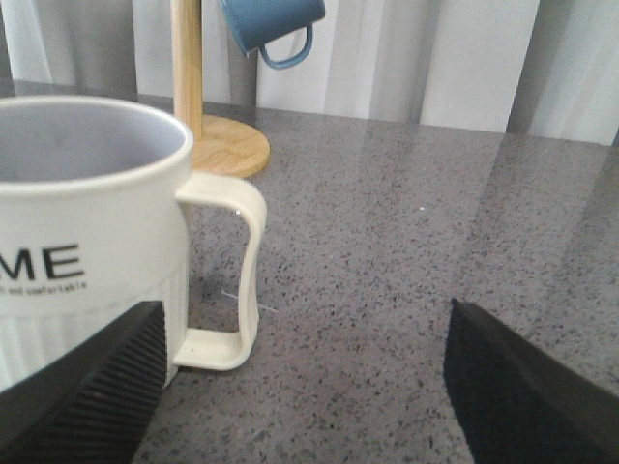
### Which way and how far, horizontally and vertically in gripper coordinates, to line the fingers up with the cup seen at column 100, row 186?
5.6 cm to the left and 3.6 cm up

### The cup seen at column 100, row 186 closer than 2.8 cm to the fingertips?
no

